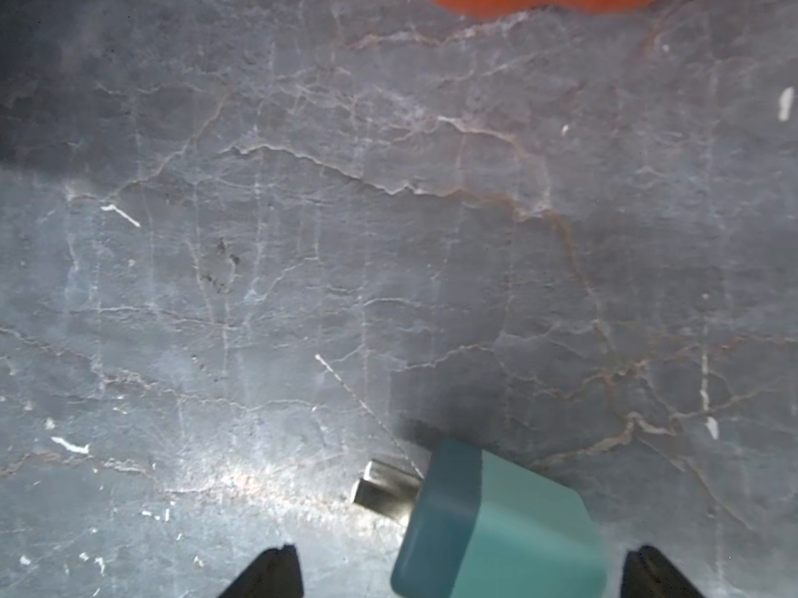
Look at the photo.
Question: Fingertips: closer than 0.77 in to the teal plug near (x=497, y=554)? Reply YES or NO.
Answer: YES.

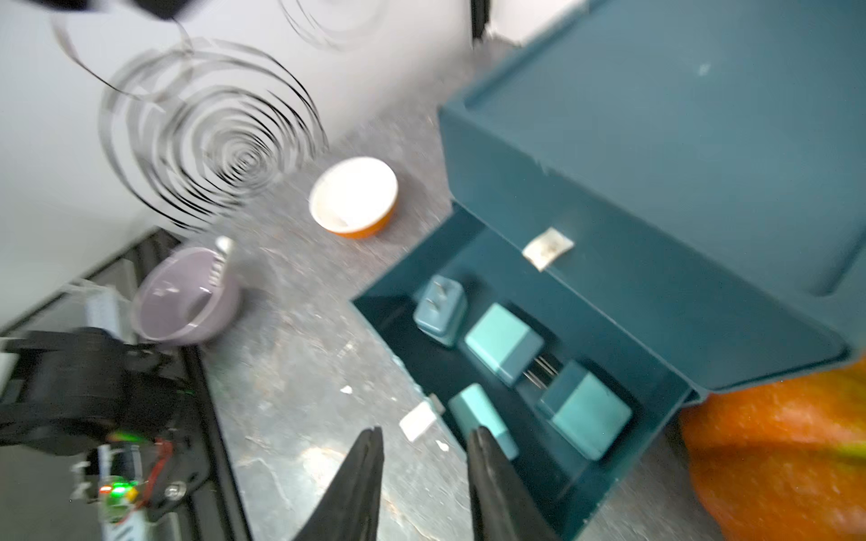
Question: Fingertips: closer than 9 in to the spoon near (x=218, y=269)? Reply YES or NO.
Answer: NO.

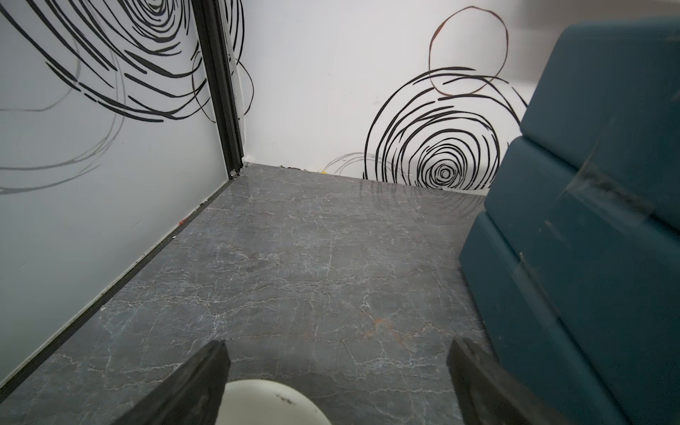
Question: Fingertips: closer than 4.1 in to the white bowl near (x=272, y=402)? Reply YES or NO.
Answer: YES.

